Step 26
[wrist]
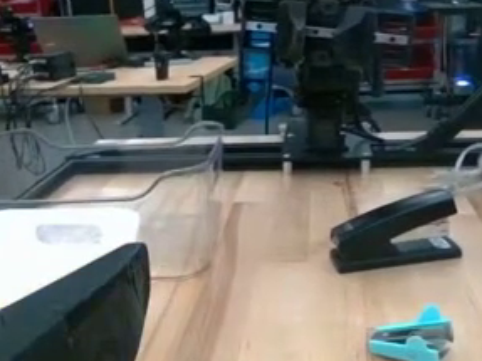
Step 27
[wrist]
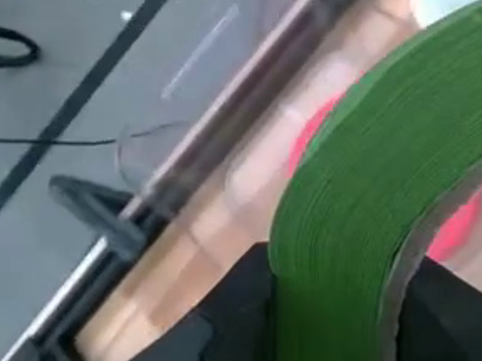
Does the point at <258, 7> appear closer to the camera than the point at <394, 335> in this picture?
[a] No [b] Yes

a

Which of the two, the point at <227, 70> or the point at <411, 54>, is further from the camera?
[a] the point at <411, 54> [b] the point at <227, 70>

b

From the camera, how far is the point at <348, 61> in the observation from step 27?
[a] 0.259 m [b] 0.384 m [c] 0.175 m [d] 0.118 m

b

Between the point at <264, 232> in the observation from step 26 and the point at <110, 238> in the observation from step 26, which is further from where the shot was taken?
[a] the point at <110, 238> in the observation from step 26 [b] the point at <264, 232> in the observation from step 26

b

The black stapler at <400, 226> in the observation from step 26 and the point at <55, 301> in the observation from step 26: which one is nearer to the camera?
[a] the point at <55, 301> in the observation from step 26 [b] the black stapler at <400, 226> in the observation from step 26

a

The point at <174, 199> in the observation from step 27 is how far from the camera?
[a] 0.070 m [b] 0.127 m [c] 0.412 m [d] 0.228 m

c

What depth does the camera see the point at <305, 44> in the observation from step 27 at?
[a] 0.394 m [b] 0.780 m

a

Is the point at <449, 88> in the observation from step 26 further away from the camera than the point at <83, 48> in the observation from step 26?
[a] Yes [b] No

a

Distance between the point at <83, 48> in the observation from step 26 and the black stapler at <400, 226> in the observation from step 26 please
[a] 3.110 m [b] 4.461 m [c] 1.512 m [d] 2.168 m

d

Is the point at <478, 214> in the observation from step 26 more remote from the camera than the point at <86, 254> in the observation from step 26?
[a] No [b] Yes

b

